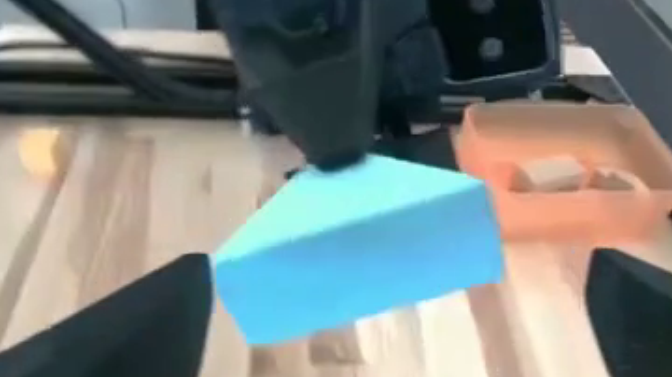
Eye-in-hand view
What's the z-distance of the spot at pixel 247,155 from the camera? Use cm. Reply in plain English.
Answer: The distance from the camera to the spot at pixel 247,155 comes out to 60.7 centimeters.
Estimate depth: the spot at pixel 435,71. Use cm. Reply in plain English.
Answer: The spot at pixel 435,71 is at a depth of 21.9 centimeters.
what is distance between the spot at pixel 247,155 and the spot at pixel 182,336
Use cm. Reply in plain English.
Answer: The distance of the spot at pixel 247,155 from the spot at pixel 182,336 is about 52.1 centimeters.
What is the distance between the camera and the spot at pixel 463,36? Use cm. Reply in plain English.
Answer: Along the camera's viewing axis, the spot at pixel 463,36 is 22.2 centimeters out.
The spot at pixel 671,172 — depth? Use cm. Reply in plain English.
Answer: The spot at pixel 671,172 sits 54.1 centimeters from the camera.
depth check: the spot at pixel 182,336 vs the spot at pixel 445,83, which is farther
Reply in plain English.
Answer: Of the two, the spot at pixel 182,336 and the spot at pixel 445,83, the farther is the spot at pixel 445,83.
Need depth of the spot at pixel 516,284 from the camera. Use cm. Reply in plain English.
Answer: The z-distance from the camera to the spot at pixel 516,284 is 51.4 centimeters.
